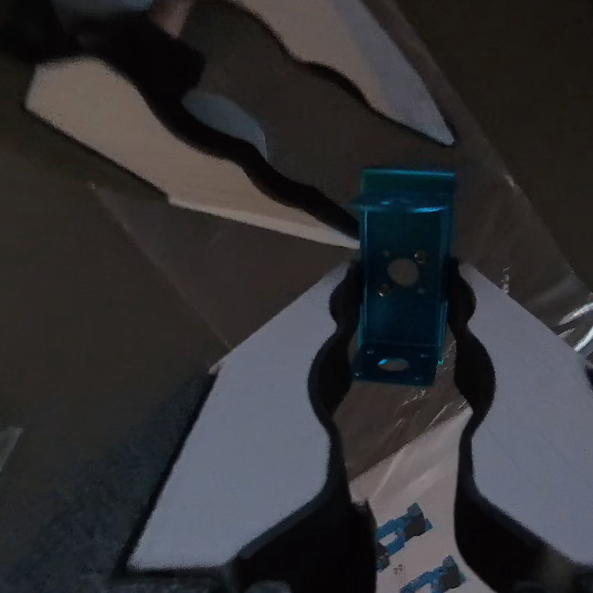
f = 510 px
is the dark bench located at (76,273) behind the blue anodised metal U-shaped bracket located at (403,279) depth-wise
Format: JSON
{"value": true}
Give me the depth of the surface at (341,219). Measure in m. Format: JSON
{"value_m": 0.166}
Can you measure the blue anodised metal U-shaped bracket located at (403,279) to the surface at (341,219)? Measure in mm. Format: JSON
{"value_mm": 40}
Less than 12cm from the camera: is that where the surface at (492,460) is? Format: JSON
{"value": true}
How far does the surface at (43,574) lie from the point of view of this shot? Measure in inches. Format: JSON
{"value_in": 2.7}
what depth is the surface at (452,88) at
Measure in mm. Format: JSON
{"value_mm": 258}
